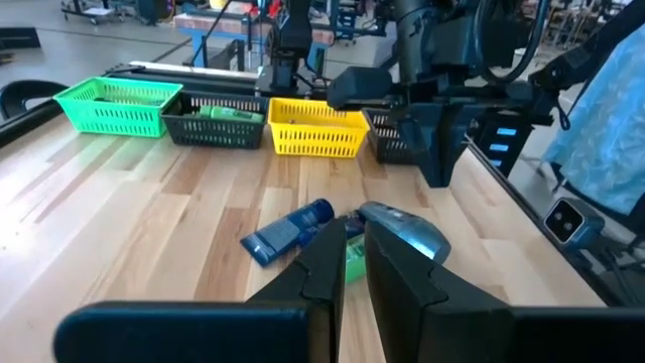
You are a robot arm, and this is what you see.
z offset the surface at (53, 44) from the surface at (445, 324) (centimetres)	365.7
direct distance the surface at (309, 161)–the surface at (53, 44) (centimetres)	471.0
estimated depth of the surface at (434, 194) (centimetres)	47.2
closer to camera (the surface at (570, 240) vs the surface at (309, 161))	surface at (570, 240)
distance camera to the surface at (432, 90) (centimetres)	28.7
